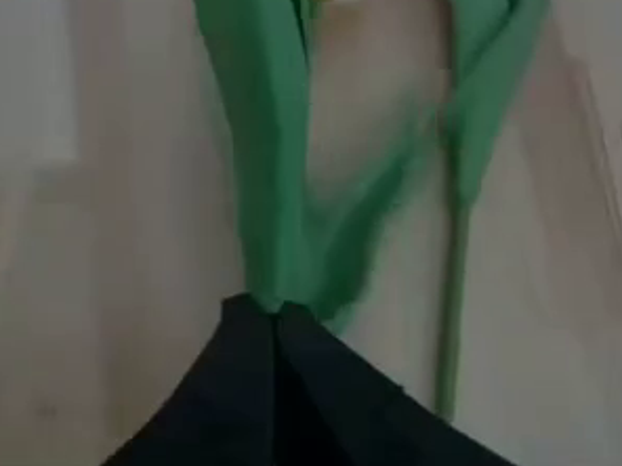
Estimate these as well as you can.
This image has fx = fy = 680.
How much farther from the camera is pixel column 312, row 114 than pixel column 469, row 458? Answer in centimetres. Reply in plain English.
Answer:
12.2 cm more distance.
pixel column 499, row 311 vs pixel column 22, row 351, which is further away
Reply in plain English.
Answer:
That's pixel column 499, row 311.
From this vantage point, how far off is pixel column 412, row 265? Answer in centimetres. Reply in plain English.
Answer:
Somewhere near 18.3 cm.
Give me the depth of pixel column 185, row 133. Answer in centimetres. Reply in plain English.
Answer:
Looks like 17.7 cm.
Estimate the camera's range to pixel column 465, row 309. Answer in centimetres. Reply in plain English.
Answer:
Roughly 18.4 cm.
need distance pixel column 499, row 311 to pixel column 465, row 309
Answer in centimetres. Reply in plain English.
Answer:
Looks like 0.9 cm.
